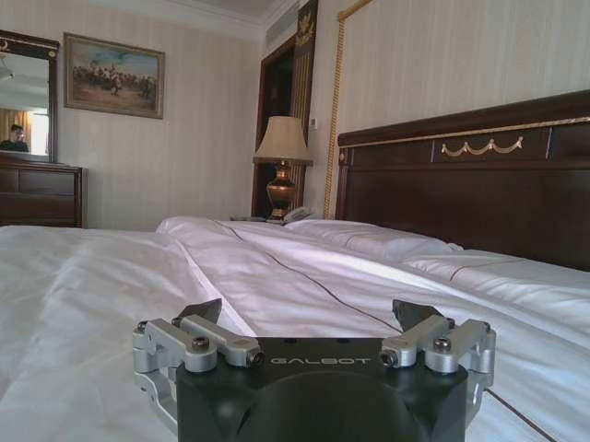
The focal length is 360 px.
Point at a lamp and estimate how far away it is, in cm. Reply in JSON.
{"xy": [283, 142], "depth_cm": 243.6}
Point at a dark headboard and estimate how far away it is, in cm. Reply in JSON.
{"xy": [492, 179], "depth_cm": 130.0}
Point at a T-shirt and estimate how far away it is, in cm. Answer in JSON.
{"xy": [15, 146], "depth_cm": 289.9}
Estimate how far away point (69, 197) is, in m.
2.73
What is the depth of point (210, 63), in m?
3.49
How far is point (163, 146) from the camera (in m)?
3.40
